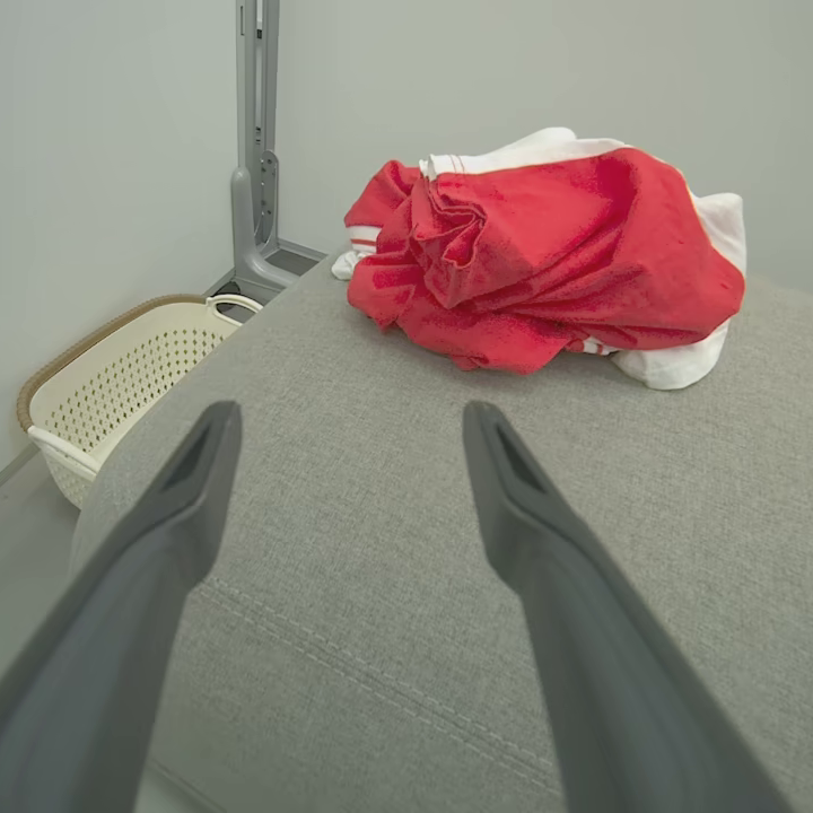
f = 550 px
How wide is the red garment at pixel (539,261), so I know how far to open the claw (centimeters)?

11.6 cm.

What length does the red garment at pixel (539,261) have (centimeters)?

20.3 cm.

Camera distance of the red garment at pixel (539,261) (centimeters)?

27.8 cm.

